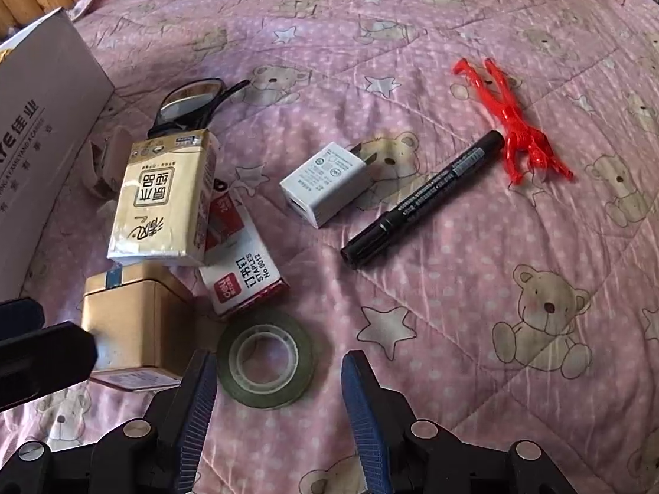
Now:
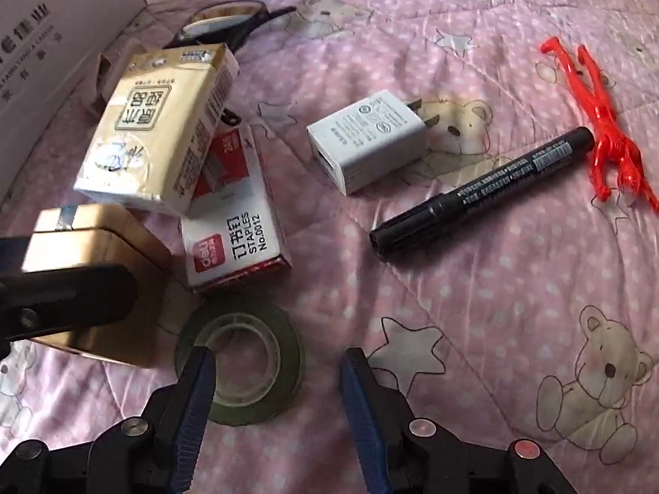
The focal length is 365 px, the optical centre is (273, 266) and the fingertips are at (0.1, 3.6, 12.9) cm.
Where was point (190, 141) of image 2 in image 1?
[198, 207]
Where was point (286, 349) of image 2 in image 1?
[301, 343]
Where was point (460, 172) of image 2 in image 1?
[399, 192]
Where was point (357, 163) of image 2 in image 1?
[321, 203]
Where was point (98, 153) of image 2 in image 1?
[125, 226]
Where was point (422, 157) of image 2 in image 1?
[368, 187]
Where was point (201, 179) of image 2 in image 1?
[208, 235]
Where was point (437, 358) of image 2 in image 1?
[408, 327]
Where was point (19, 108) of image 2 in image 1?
[26, 196]
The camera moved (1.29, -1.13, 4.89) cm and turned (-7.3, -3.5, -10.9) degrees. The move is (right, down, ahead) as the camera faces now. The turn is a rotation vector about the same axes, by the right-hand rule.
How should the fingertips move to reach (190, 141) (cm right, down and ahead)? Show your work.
Match in image 1: (198, 207)
Lens distortion: small
Without the rotation = (198, 207) rotated by (7.3, 3.5, 10.9) degrees = (236, 148)
Shift in x = 236 - 190 = 46 px
Pixels from centre = 236 - 273 = -37 px
Depth = (focal length · move right - pixels from centre · move ahead) / shift = (365 · 1.29 - (-37) · 4.89) / 46 = (470.85 - (-180.93)) / 46 = 651.78 / 46 = 14.2 cm
Right of the camera ≈ -3.4 cm
Down from the camera ≈ -5.2 cm
From the fingertips = (right, down, depth) - fingertips = (-3.4, -5.2, 14.2) - (0.1, 3.6, 12.9) = (-3.5, -8.8, 1.3) cm
Is that point where the fingertips would close? no
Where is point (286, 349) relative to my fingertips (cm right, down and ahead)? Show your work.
Match in image 1: (301, 343)
Lens distortion: small
Without the rotation = (301, 343) rotated by (7.3, 3.5, 10.9) degrees = (312, 302)
Shift in y = 302 - 349 = -47 px
Pixels from centre = 302 - 266 = 36 px
Depth = (focal length · move down - pixels from centre · move ahead) / shift = (365 · (-1.13) - 36 · 4.89) / (-47) = (-412.45 - 176.04) / (-47) = -588.49 / (-47) = 12.5 cm
Right of the camera = (x - centre x) · depth / focal length = (286 - 273) · 12.5 / 365 = 0.4 cm
Down from the camera = (y - centre y) · depth / focal length = (349 - 266) · 12.5 / 365 = 2.8 cm
From the fingertips = (right, down, depth) - fingertips = (0.4, 2.8, 12.5) - (0.1, 3.6, 12.9) = (0.3, -0.8, -0.4) cm
Is that point where the fingertips would close? yes
